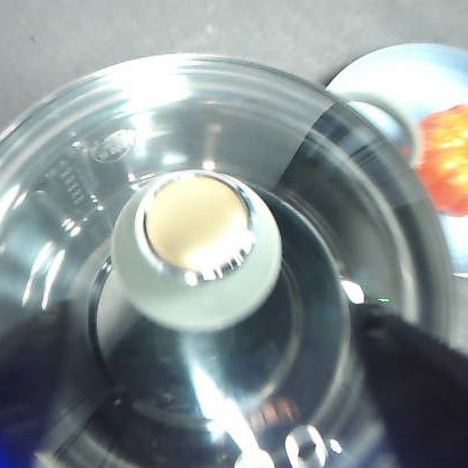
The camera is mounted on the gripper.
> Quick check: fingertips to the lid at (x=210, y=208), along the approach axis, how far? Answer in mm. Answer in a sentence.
The lid at (x=210, y=208) lies ahead of the gripper tips, along the gripper axis, by 67 mm.
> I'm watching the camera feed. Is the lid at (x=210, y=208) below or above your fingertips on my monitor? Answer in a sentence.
In the picture, the lid at (x=210, y=208) is above the fingertips.
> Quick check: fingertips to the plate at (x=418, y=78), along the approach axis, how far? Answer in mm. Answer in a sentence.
The plate at (x=418, y=78) lies ahead of the gripper tips, along the gripper axis, by 351 mm.
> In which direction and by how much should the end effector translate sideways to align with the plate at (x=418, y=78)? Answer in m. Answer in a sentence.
Taken left-right from the claw, the plate at (x=418, y=78) is located 0.179 m to the right.
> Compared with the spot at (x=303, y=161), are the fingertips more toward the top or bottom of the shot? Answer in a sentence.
The fingertips are nearer the bottom of the shot than the spot at (x=303, y=161).
